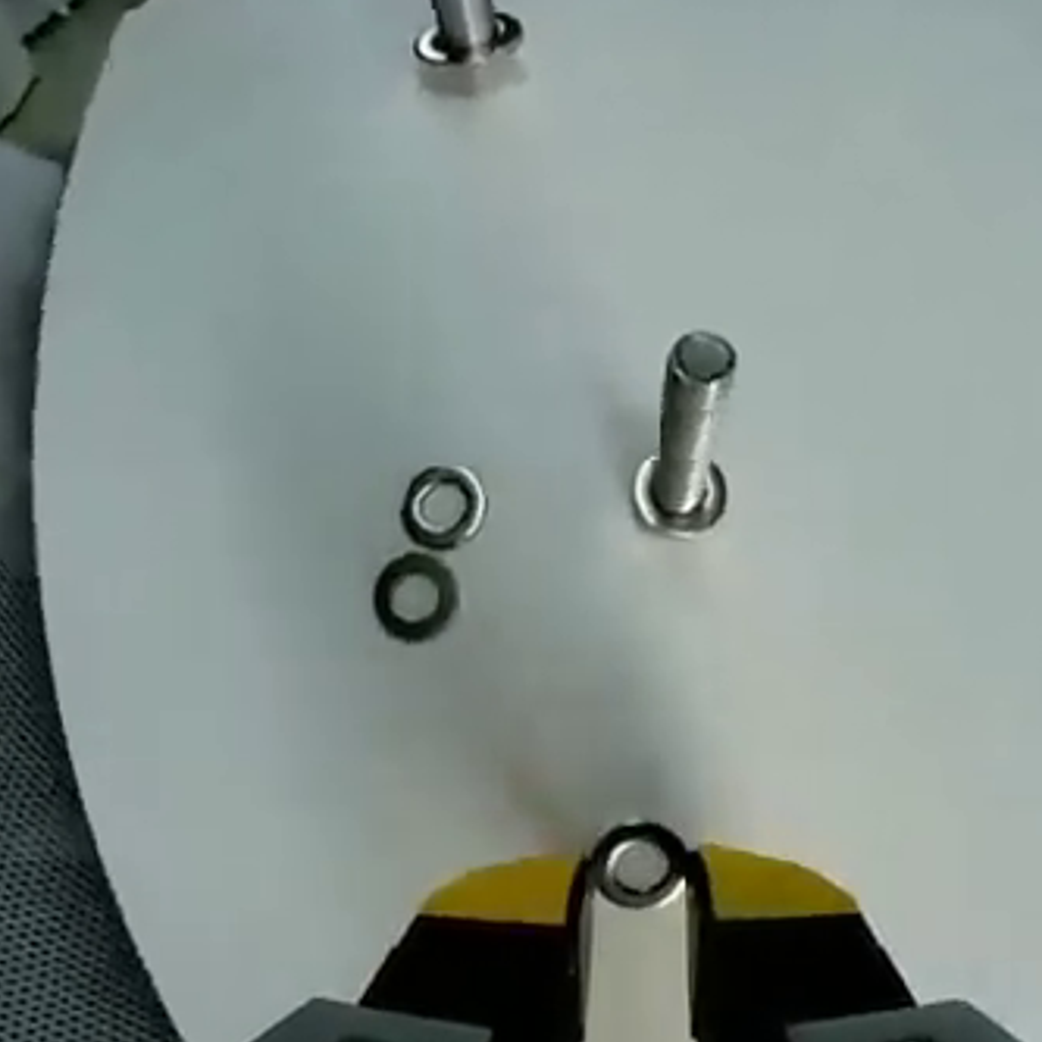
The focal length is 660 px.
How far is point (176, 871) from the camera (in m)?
0.127
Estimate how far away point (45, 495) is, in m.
0.153
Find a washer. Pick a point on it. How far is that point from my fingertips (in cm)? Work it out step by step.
Where the fingertips would meet: at (661, 832), depth ≈ 12.8 cm
Washer: at (439, 536), depth ≈ 14.5 cm
Ahead = object depth − fingertip depth = 14.5 − 12.8 = 1.7 cm
Right of the fingertips ≈ -4.8 cm
Down from the fingertips ≈ -6.1 cm
Total distance = √(ahead² + right² + down²) = √(1.7² + (-4.8)² + (-6.1)²) = 7.9 cm
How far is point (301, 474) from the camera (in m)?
0.150
